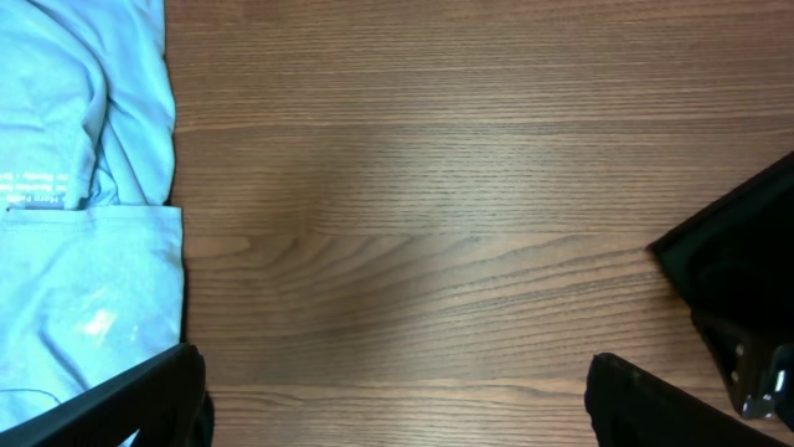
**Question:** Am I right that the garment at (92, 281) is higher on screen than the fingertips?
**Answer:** yes

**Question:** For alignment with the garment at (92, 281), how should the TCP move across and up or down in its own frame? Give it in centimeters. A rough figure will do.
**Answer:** left 23 cm; down 10 cm

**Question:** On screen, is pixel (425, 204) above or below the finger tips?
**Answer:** above

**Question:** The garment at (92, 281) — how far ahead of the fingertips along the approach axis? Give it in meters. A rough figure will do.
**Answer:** 0.18 m

